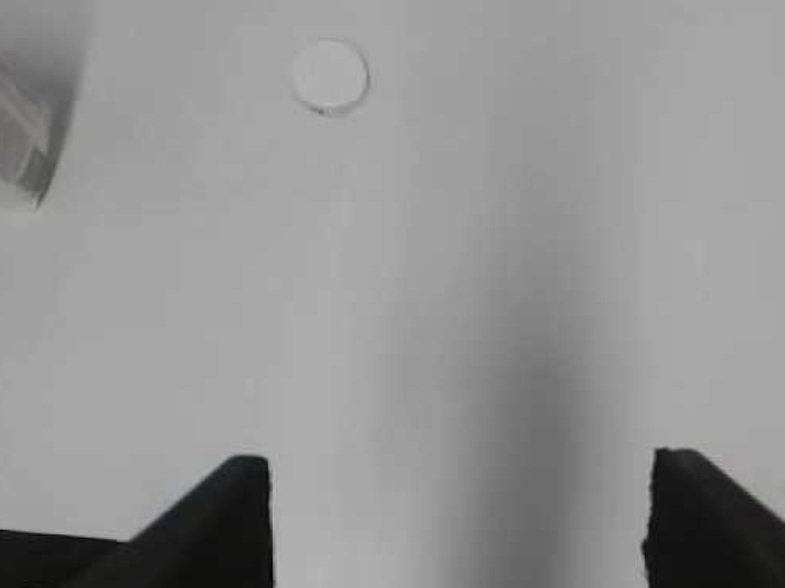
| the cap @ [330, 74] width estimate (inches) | 1.6 |
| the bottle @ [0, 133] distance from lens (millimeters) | 336 |
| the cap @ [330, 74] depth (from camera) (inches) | 16.0 |
